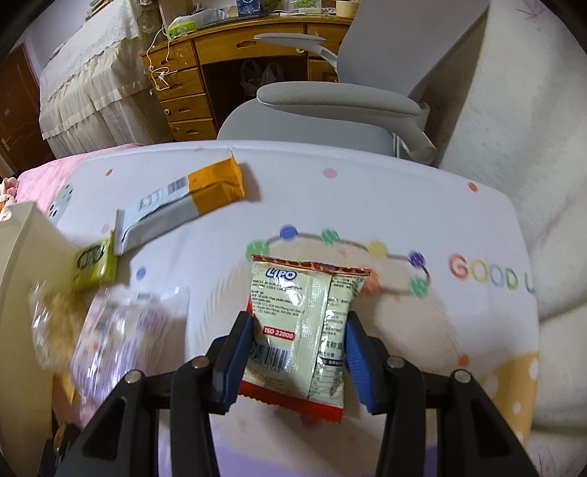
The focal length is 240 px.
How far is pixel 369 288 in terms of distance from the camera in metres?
0.143

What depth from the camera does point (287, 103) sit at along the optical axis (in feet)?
0.801

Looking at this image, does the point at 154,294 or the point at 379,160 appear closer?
the point at 154,294

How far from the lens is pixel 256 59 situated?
1.058m

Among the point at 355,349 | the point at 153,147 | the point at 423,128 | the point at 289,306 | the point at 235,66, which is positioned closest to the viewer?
the point at 355,349

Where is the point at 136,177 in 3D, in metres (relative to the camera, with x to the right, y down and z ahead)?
(-0.180, -0.074, 0.223)

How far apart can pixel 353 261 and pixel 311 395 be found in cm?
9.0

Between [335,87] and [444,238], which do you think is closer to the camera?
[444,238]

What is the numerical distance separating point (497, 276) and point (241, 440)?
0.724 ft

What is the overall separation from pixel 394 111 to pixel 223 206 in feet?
0.825

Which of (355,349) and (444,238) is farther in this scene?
(444,238)

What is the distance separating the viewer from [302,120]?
1.892 ft

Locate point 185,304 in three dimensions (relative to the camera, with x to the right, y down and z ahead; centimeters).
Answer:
(-7.3, 4.4, 14.3)

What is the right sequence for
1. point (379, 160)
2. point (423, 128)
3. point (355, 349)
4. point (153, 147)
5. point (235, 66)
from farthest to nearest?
point (235, 66) → point (423, 128) → point (153, 147) → point (379, 160) → point (355, 349)

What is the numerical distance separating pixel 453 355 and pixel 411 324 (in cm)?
3.9

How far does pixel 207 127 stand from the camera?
1.105 metres

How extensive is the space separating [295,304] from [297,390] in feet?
0.139

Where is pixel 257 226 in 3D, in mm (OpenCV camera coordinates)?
(-27, -9, 173)

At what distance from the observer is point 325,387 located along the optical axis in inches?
3.71

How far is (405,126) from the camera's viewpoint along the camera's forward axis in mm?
311

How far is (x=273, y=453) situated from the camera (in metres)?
0.092

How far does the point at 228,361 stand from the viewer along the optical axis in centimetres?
7.1

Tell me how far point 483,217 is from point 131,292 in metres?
0.313
